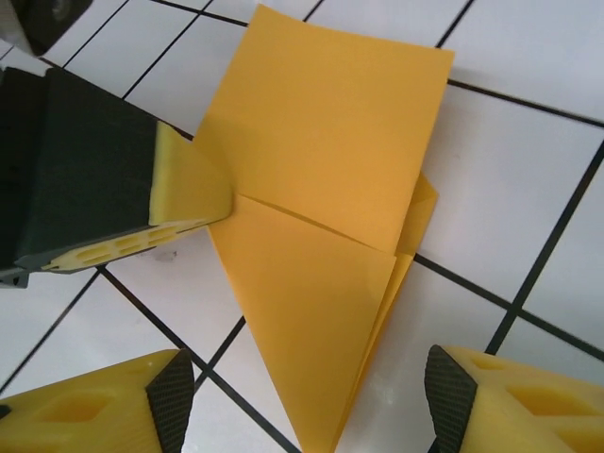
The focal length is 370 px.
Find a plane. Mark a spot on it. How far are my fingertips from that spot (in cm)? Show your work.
Where the fingertips would meet: at (309, 368), depth ≈ 9.3 cm
Plane: at (321, 236), depth ≈ 14.8 cm
Forward = object depth - fingertip depth = 14.8 - 9.3 = 5.5 cm
Right of the fingertips ≈ 0.6 cm
Down from the fingertips ≈ -3.2 cm
Distance = √(forward² + right² + down²) = √(5.5² + 0.6² + (-3.2)²) = 6.4 cm
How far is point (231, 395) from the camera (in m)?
0.173
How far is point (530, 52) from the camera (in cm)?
20.1
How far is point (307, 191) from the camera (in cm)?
15.6
